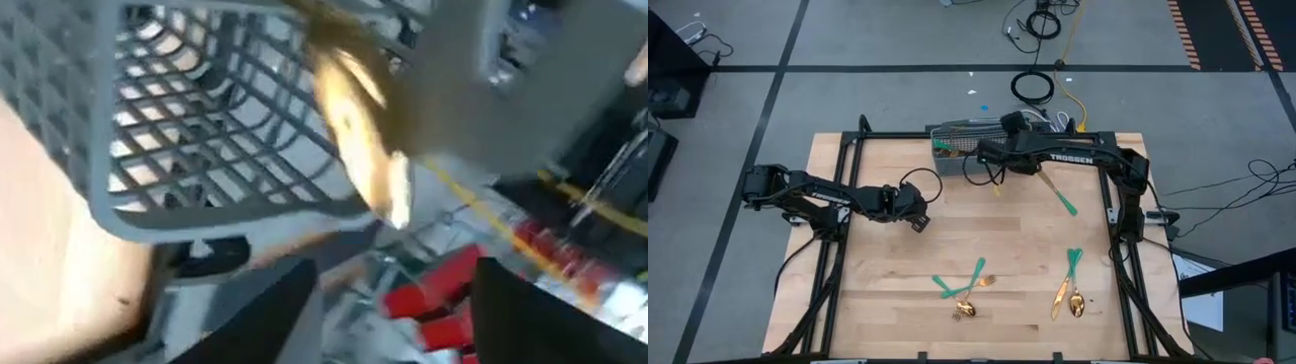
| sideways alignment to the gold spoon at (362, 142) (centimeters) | left: 0.4 |
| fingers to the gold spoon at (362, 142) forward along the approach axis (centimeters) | 5.7 |
